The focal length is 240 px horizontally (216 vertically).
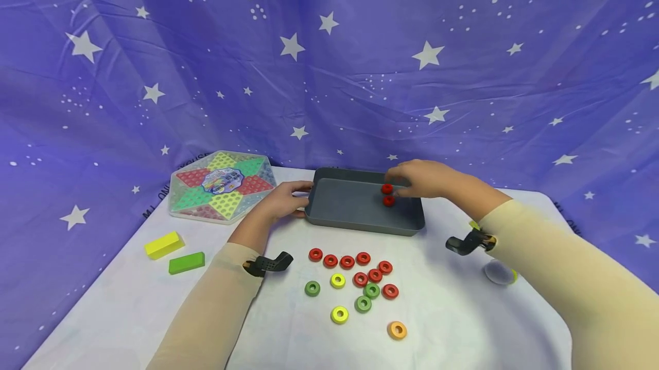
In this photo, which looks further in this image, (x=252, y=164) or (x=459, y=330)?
(x=252, y=164)

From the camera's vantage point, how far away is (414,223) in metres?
0.544

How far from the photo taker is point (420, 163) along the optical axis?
1.468 ft

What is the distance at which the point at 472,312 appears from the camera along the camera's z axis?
42.6cm

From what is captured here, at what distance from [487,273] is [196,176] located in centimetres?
71.8

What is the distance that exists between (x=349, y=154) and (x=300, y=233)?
26.0 cm

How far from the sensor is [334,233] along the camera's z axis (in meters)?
0.526

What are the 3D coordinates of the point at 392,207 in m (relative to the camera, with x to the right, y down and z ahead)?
(0.158, 0.062, 0.581)

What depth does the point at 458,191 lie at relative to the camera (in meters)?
0.375

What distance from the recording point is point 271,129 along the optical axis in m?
0.588

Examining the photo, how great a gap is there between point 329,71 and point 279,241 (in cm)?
39.1

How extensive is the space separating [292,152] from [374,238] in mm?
330

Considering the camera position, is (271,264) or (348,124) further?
(348,124)

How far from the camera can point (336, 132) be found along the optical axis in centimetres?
56.1

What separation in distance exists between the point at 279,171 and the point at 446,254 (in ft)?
1.598

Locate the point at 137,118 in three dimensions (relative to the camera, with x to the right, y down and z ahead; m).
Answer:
(-0.395, -0.153, 0.487)

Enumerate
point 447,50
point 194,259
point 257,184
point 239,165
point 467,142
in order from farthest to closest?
point 239,165 > point 257,184 > point 467,142 > point 194,259 > point 447,50

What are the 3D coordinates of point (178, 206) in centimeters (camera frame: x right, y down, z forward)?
(-35.6, 5.6, 55.7)

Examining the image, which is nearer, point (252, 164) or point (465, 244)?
point (465, 244)

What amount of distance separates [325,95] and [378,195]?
299 millimetres

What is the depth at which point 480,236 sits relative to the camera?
36.2 cm

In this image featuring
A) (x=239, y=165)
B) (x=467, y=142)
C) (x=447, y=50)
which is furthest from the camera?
(x=239, y=165)

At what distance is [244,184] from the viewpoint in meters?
0.617
